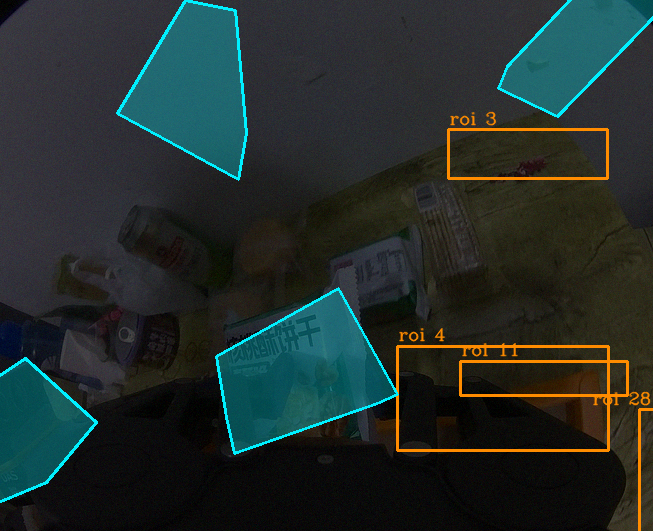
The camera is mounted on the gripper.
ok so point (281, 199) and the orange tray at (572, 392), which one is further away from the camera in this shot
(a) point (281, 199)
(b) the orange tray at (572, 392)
a
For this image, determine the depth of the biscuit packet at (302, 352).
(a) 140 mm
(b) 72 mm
a
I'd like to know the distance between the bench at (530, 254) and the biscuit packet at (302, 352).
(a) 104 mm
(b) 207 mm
b
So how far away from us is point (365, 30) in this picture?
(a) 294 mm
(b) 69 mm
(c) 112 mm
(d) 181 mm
d
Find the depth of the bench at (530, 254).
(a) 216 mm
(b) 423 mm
a
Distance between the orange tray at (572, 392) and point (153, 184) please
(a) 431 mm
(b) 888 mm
a
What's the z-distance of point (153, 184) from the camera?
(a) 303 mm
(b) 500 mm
a
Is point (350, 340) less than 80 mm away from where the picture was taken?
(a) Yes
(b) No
b
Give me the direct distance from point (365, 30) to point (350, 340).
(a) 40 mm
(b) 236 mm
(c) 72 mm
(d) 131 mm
b
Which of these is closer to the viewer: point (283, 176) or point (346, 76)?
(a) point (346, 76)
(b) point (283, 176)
a
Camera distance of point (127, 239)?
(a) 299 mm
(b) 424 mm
a
